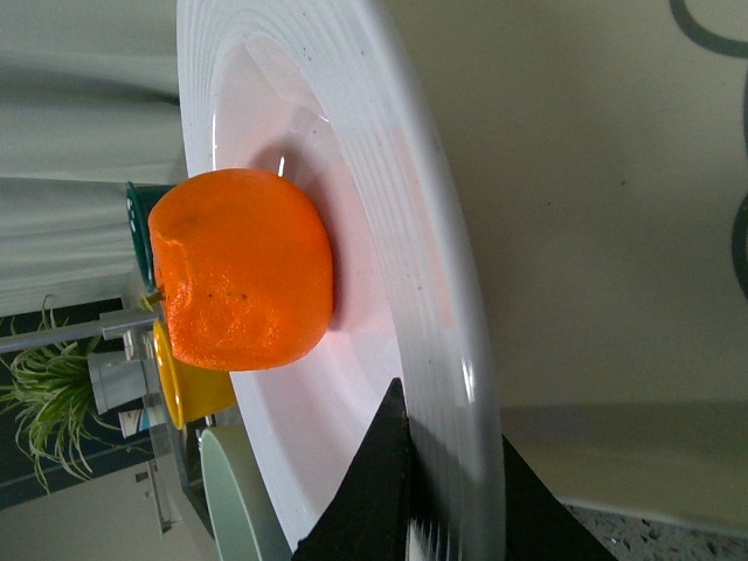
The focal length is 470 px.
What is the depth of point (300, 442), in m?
0.19
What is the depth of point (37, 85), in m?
0.31
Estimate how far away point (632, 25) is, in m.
0.07
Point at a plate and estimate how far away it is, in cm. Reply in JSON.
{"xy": [386, 187], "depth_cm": 6.8}
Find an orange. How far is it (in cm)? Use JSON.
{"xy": [240, 286], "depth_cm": 13.5}
